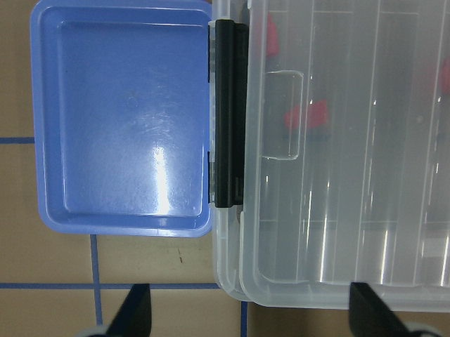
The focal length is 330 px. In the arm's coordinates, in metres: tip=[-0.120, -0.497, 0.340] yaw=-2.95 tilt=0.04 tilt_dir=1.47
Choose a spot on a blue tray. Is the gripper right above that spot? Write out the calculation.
Blue tray: at (121, 96)
Where the gripper would land: (241, 202)
Offset right in the picture ~ -0.171 m
Offset up in the picture ~ 0.120 m
Picture right, in the arm's axes = (cos(yaw), sin(yaw)) = (cos(-2.95), sin(-2.95)) = (-0.982, -0.190)
Picture up, in the arm's axes = (-sin(yaw), cos(yaw)) = (0.190, -0.982)
Move = offset right * picture right + offset up * picture up = -0.171 * (-0.982, -0.190) + 0.120 * (0.190, -0.982) = (0.191, -0.085) m
Target = tip + move = (-0.120, -0.497) + (0.191, -0.085) = (0.071, -0.582) m
Distance to move = sqrt(0.191**2 + (-0.085)**2) = 0.209 m
Lined up (within 0.02 m)? 0.209 >= 0.02, so no
